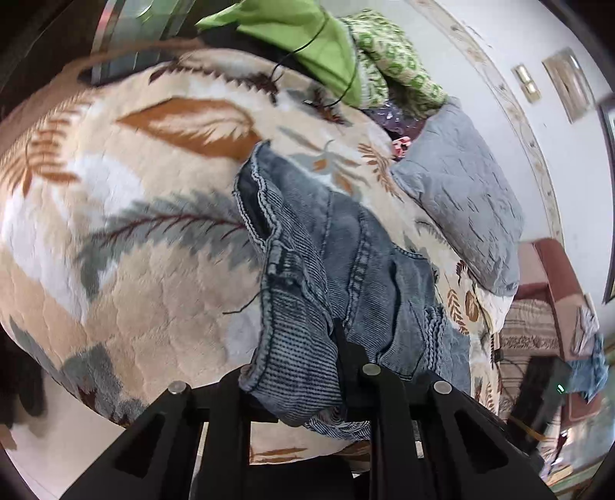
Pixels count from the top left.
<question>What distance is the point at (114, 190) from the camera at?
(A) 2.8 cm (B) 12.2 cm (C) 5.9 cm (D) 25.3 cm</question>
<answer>B</answer>
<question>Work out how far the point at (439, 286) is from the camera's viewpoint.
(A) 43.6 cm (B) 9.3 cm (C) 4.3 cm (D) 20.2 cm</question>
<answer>A</answer>
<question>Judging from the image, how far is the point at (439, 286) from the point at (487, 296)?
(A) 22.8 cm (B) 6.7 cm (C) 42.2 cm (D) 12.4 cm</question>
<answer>C</answer>
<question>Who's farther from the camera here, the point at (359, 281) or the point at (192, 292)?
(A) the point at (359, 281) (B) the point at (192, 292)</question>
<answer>A</answer>
